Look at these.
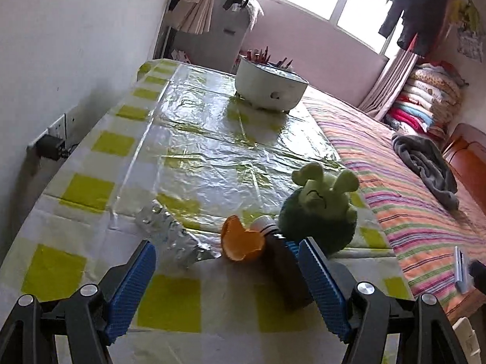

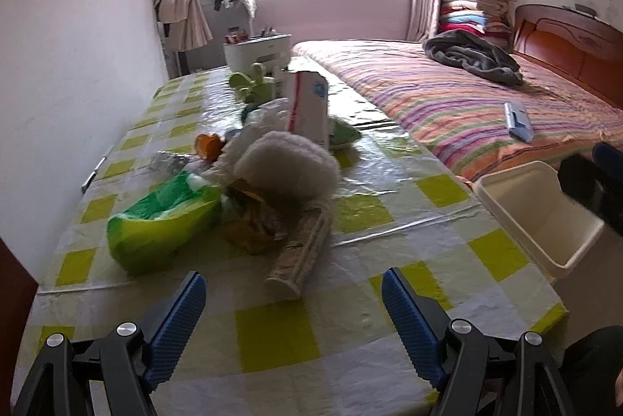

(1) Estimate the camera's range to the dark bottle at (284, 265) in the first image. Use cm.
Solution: 22.3
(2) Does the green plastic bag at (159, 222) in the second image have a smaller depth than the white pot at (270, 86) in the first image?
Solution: yes
